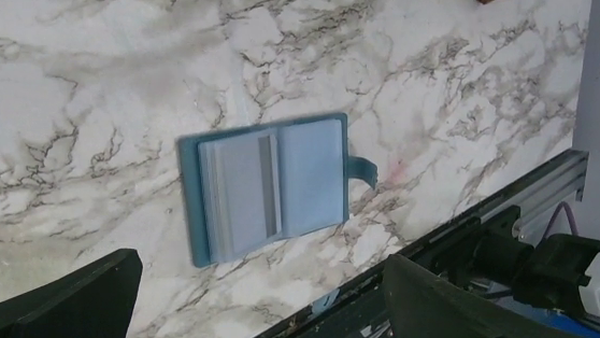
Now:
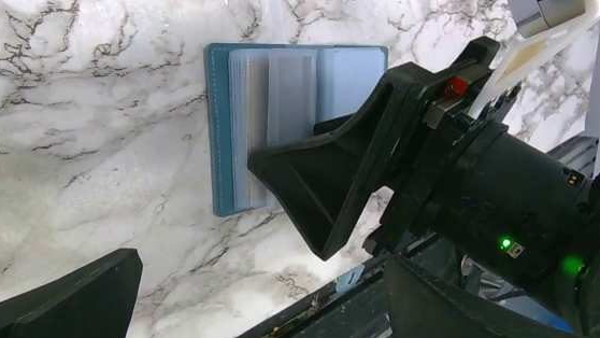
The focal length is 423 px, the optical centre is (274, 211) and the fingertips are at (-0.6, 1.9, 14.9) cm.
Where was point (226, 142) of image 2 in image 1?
[199, 209]
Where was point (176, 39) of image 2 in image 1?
[155, 139]
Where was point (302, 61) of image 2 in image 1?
[263, 140]
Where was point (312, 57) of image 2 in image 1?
[271, 135]
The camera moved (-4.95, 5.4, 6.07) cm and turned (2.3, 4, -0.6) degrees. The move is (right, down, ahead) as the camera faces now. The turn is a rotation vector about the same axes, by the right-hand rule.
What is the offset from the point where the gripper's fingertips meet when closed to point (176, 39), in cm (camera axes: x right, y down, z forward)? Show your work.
Match in image 1: (155, 139)
Lens distortion: small
With the camera's turn undone = (155, 139) rotated by (-2.3, -4, 0.6) degrees = (124, 154)
Shift in y = 154 - 39 = 115 px
Pixels from centre = 154 - 211 = -57 px
Depth = (focal length * move down - pixels from centre * move ahead) / shift = (423 * 5.4 - (-57) * 6.07) / 115 = (2284.2 - (-345.99)) / 115 = 2630.19 / 115 = 22.9 cm
Right of the camera = (x - centre x) * depth / focal length = (176 - 274) * 22.9 / 423 = -5.3 cm
Down from the camera = (y - centre y) * depth / focal length = (39 - 211) * 22.9 / 423 = -9.3 cm
From the fingertips = (right, down, depth) - fingertips = (-5.3, -9.3, 22.9) - (-0.6, 1.9, 14.9) = (-4.7, -11.2, 8.0) cm
Would closing now pinch that exact spot? no
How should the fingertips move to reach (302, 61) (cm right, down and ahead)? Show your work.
Match in image 1: (263, 140)
Lens distortion: small
With the camera's turn undone = (263, 140) rotated by (-2.3, -4, 0.6) degrees = (234, 157)
Shift in y = 157 - 61 = 96 px
Pixels from centre = 157 - 211 = -54 px
Depth = (focal length * move down - pixels from centre * move ahead) / shift = (423 * 5.4 - (-54) * 6.07) / 96 = (2284.2 - (-327.78)) / 96 = 2611.98 / 96 = 27.2 cm
Right of the camera = (x - centre x) * depth / focal length = (302 - 274) * 27.2 / 423 = 1.8 cm
Down from the camera = (y - centre y) * depth / focal length = (61 - 211) * 27.2 / 423 = -9.6 cm
From the fingertips = (right, down, depth) - fingertips = (1.8, -9.6, 27.2) - (-0.6, 1.9, 14.9) = (2.4, -11.5, 12.3) cm
Would closing now pinch that exact spot? no
